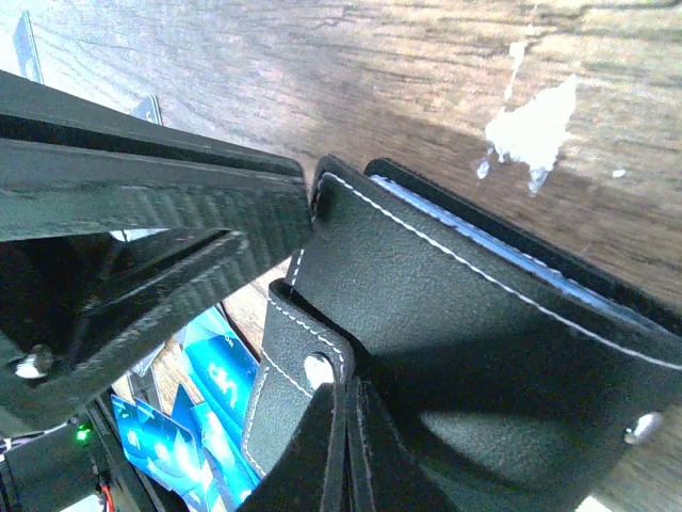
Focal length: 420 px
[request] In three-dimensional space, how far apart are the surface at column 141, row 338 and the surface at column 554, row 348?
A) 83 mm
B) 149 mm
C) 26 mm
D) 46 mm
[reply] A)
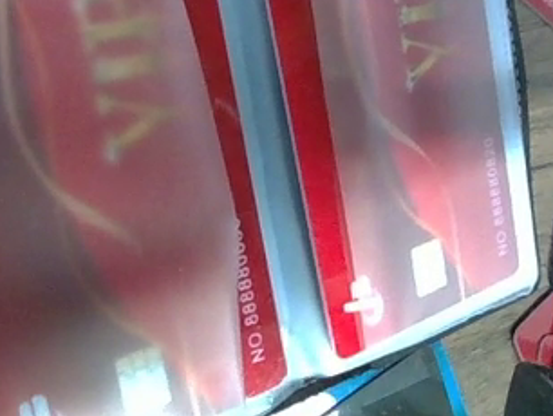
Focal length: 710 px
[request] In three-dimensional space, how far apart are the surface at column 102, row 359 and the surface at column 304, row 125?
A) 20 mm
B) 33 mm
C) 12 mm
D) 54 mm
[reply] D)
